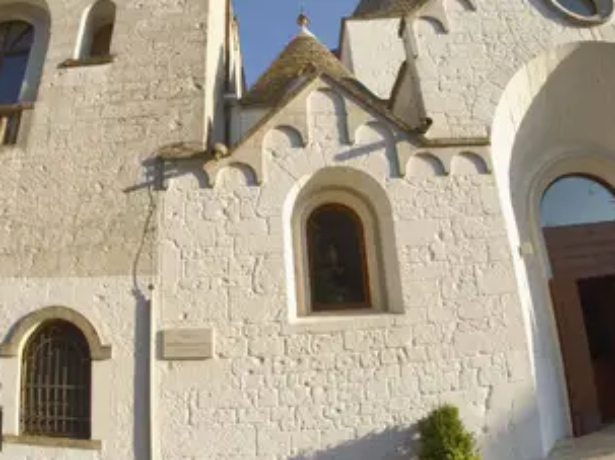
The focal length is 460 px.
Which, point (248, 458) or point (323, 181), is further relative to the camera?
point (323, 181)

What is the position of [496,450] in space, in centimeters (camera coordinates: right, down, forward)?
(218, 263, 615)

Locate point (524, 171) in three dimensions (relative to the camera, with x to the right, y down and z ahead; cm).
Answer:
(399, -116, 937)

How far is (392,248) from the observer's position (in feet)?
21.2

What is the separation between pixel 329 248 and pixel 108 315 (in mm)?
3182

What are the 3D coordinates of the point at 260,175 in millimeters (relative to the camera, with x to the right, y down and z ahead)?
(-697, -774, 6277)

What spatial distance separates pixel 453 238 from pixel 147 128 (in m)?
4.62

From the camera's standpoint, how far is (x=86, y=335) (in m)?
5.68

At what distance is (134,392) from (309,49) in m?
7.61

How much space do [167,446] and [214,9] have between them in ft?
23.4

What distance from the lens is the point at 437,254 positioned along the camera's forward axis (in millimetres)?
6442

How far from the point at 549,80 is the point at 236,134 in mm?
5456

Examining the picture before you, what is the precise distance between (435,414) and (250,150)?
3970 mm

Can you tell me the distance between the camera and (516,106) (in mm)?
8032

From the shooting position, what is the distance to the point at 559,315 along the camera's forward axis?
8806 mm

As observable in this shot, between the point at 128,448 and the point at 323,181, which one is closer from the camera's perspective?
the point at 128,448

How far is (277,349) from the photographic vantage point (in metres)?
5.88

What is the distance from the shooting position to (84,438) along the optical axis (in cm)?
568

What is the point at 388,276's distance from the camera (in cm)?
647

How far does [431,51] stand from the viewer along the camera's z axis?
7.58 meters
